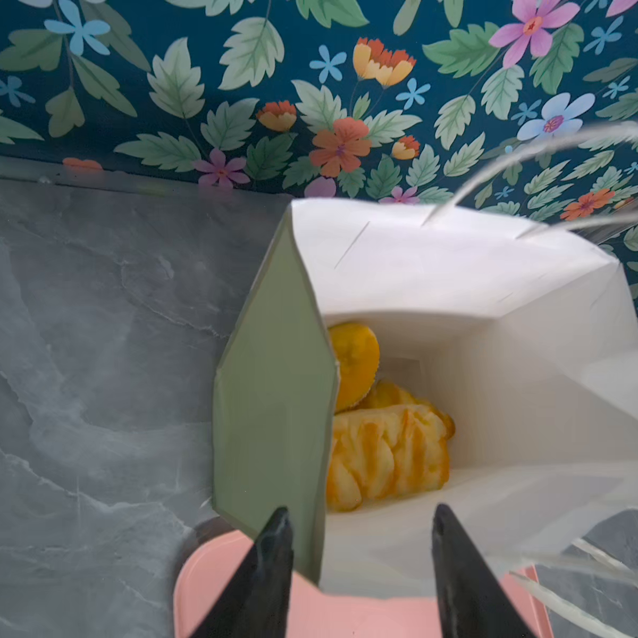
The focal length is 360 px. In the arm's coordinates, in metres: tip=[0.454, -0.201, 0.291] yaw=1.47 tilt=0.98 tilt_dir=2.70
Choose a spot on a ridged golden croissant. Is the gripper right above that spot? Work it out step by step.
Ridged golden croissant: pixel (391, 455)
Spot straight below the gripper: (338, 525)
Gap right in the image ≈ 0.093 m
Gap up in the image ≈ 0.034 m
Image right, in the arm's axes = (cos(yaw), sin(yaw)) = (cos(1.47), sin(1.47)) = (0.101, 0.995)
Image up, in the arm's axes = (-sin(yaw), cos(yaw)) = (-0.995, 0.101)
Move = gap right × image right + gap up × image up = 0.093 × (0.101, 0.995) + 0.034 × (-0.995, 0.101) = (-0.024, 0.096) m
Goal = tip + move = (0.454, -0.201) + (-0.024, 0.096) = (0.430, -0.105) m
Distance to move = √((-0.024)² + 0.096²) = 0.099 m
Lined up (within 0.02 m)? 0.099 ≥ 0.02, so no
